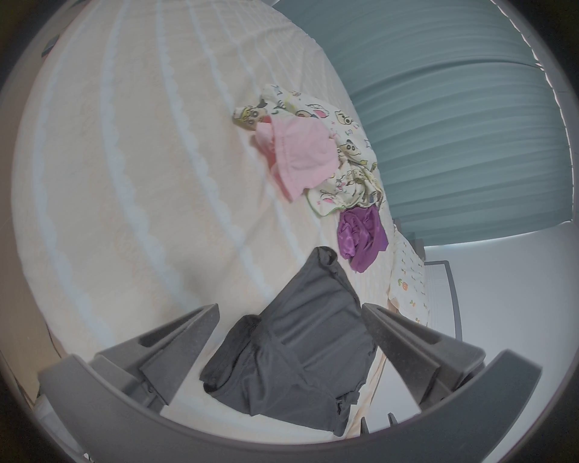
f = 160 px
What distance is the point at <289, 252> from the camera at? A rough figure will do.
23 centimetres
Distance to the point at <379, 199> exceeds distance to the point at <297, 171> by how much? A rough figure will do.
12 centimetres
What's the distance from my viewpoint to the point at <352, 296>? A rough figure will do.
35 centimetres
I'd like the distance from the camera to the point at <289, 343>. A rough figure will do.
19 centimetres
